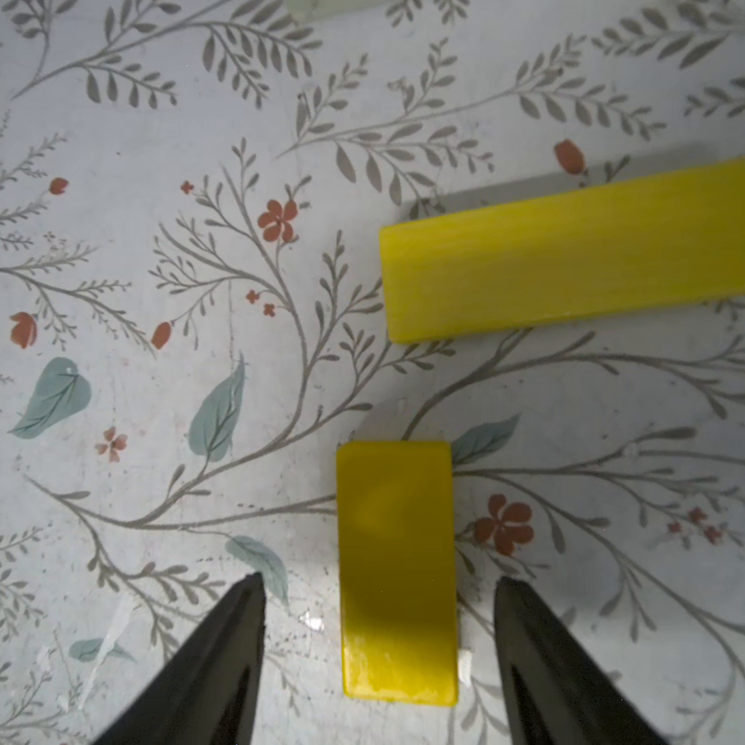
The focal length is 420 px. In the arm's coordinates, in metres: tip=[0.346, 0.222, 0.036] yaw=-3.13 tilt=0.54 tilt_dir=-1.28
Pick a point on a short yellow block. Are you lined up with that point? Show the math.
Short yellow block: at (398, 566)
Where the gripper would land: (393, 584)
Error right in the picture ~ 0.001 m
Error up in the picture ~ 0.004 m
Picture right, in the arm's axes = (cos(yaw), sin(yaw)) = (cos(-3.13), sin(-3.13)) = (-1.000, -0.012)
Picture up, in the arm's axes = (-sin(yaw), cos(yaw)) = (0.012, -1.000)
Move = error right * picture right + error up * picture up = 0.001 * (-1.000, -0.012) + 0.004 * (0.012, -1.000) = (-0.001, -0.004) m
Target = tip + move = (0.346, 0.222) + (-0.001, -0.004) = (0.345, 0.218) m
Length of the move = sqrt((-0.001)**2 + (-0.004)**2) = 0.004 m
Lined up (within 0.02 m)? 0.004 < 0.02, so yes
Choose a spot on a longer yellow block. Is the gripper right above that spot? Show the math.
Longer yellow block: at (575, 252)
Where the gripper would land: (393, 584)
Error right in the picture ~ 0.044 m
Error up in the picture ~ 0.077 m
Picture right, in the arm's axes = (cos(yaw), sin(yaw)) = (cos(-3.13), sin(-3.13)) = (-1.000, -0.012)
Picture up, in the arm's axes = (-sin(yaw), cos(yaw)) = (0.012, -1.000)
Move = error right * picture right + error up * picture up = 0.044 * (-1.000, -0.012) + 0.077 * (0.012, -1.000) = (-0.043, -0.078) m
Target = tip + move = (0.346, 0.222) + (-0.043, -0.078) = (0.303, 0.144) m
Length of the move = sqrt((-0.043)**2 + (-0.078)**2) = 0.089 m
Lined up (within 0.02 m)? 0.089 >= 0.02, so no
